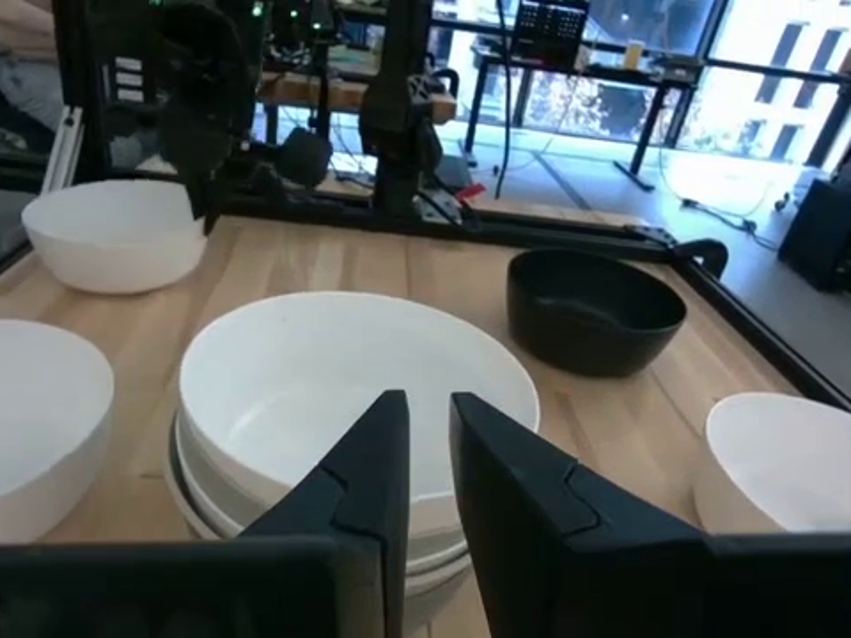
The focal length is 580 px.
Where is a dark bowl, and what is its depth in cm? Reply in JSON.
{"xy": [628, 312], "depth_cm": 56.4}
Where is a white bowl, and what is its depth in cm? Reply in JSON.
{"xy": [805, 470], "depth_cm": 38.4}
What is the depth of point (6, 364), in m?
0.346
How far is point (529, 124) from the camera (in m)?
4.560
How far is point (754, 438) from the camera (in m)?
0.385
